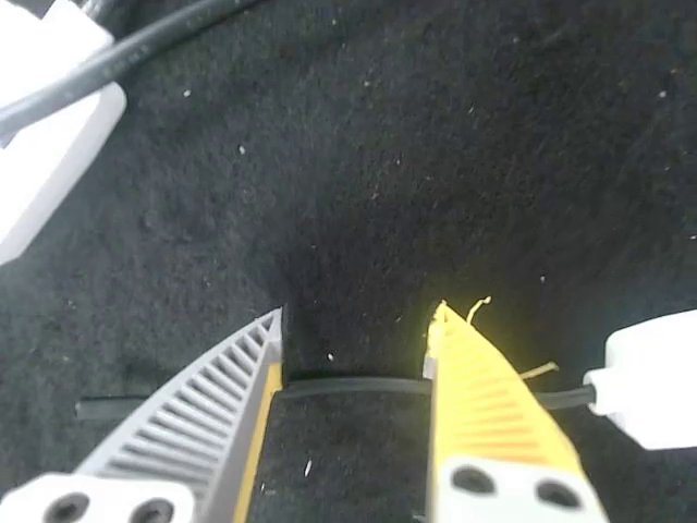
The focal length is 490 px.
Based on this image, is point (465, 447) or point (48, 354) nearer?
point (465, 447)

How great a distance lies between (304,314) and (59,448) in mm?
75

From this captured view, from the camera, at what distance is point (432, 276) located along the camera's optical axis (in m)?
0.132

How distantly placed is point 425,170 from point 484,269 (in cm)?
3.1

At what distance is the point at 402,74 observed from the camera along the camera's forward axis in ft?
0.394

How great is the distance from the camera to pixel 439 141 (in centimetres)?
12.4

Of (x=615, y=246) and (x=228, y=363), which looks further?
(x=615, y=246)

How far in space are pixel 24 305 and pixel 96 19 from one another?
71 millimetres

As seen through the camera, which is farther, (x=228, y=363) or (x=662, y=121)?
(x=662, y=121)

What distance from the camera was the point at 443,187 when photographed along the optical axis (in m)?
0.127

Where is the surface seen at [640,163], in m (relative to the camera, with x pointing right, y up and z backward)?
(0.079, 0.024, -0.129)

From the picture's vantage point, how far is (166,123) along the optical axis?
0.388ft

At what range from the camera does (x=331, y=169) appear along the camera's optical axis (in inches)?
4.86

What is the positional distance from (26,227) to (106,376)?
0.045 m

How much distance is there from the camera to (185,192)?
12.2 cm

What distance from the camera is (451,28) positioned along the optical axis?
119 millimetres

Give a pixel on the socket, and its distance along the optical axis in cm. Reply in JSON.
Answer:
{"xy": [653, 376], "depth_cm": 12.5}

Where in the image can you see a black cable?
(355, 385)

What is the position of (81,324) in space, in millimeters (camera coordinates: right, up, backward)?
(-65, -18, -127)
